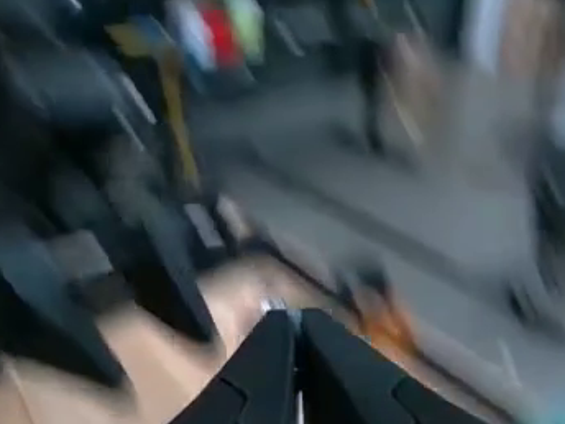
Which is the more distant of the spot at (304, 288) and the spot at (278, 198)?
spot at (278, 198)
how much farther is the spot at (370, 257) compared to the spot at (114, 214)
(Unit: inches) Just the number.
76.3
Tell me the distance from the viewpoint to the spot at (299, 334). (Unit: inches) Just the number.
3.6
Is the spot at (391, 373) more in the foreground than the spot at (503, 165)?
yes
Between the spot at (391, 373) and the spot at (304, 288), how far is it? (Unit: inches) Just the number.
19.7
